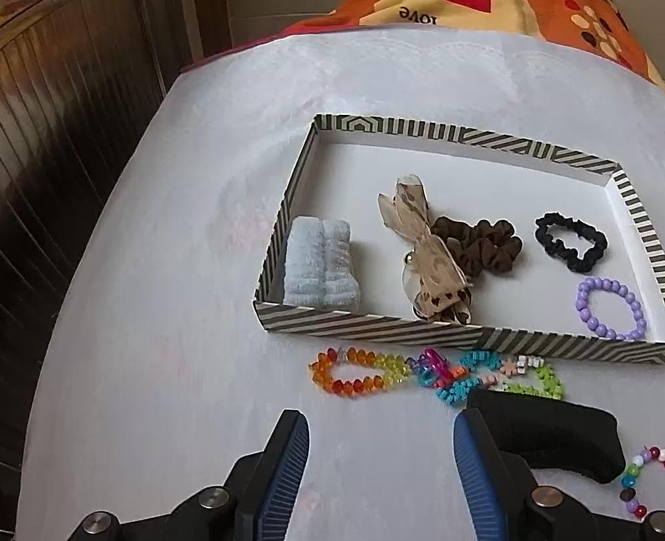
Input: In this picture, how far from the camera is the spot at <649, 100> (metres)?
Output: 0.429 metres
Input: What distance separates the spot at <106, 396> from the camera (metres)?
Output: 0.252 metres
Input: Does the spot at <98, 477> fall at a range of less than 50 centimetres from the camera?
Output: yes
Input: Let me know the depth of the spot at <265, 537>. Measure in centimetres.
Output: 6.9 centimetres
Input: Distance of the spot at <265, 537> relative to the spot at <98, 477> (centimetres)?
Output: 22.3 centimetres
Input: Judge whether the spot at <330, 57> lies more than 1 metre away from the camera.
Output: no
